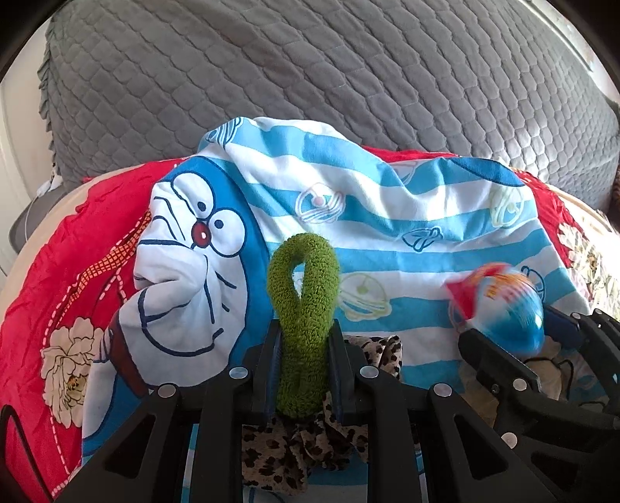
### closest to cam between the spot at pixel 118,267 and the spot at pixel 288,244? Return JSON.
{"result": "spot at pixel 288,244"}

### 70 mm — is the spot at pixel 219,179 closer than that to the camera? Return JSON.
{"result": false}

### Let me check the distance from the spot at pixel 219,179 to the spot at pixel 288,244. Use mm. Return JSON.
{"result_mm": 67}

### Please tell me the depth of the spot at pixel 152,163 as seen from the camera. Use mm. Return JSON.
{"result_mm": 269}

